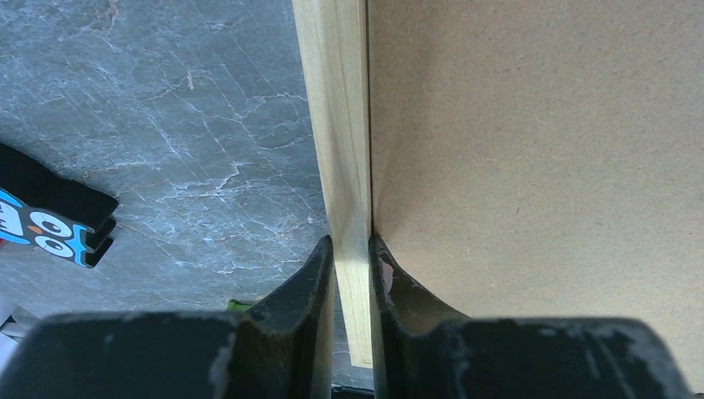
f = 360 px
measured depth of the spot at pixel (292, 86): 4.4 inches
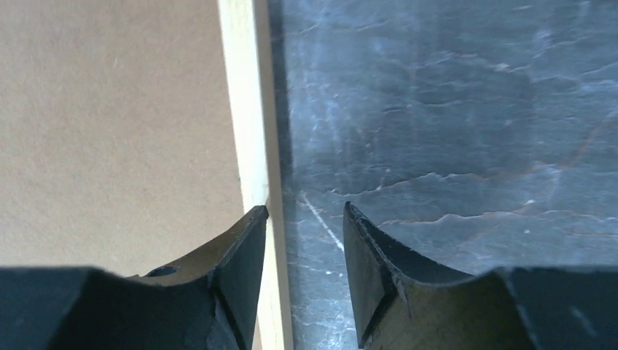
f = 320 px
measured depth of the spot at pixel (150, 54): 6.1 inches
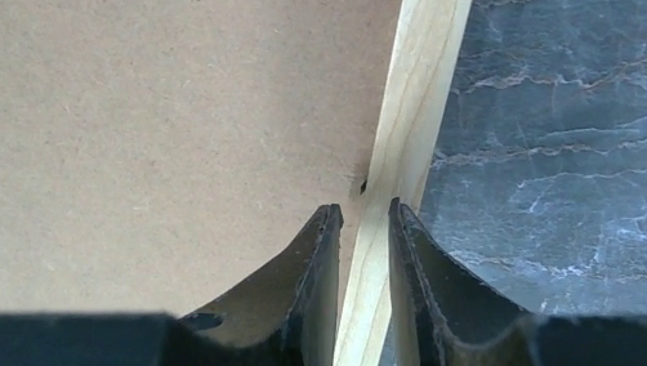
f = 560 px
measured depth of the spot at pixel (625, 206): 5.9 inches
